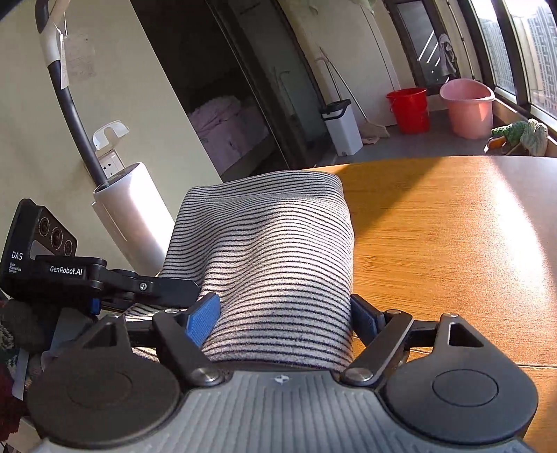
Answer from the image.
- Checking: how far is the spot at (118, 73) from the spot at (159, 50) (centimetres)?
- 109cm
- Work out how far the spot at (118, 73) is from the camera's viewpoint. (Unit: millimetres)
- 547mm
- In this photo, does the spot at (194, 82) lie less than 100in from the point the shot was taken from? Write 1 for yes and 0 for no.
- 1
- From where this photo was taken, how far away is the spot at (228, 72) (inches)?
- 72in
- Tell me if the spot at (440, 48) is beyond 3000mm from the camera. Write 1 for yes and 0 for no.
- 0
